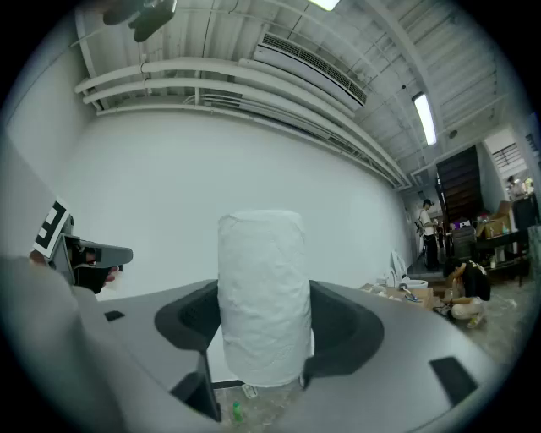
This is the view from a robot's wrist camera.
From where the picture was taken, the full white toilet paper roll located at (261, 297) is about 67 mm away.
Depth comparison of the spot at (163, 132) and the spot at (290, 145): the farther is the spot at (290, 145).
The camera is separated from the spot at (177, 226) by 738 mm.
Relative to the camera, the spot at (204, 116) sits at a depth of 1005 mm.
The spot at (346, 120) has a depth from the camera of 1113 mm.
